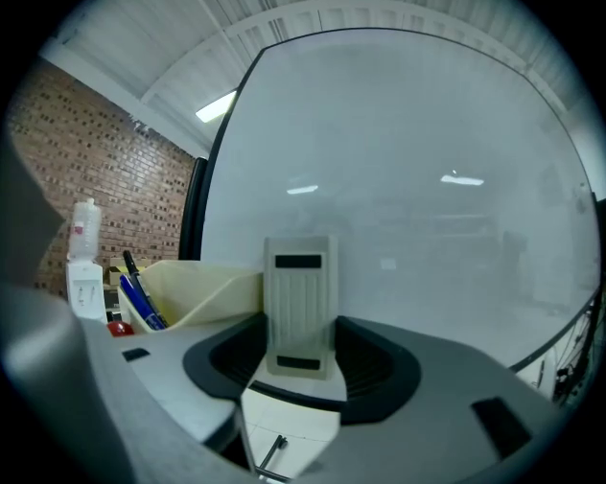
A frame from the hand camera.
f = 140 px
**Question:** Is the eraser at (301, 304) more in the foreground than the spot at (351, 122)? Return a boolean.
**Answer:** True

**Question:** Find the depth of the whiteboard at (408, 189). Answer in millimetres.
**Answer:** 108 mm.

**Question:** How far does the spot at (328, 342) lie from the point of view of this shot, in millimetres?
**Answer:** 86 mm.

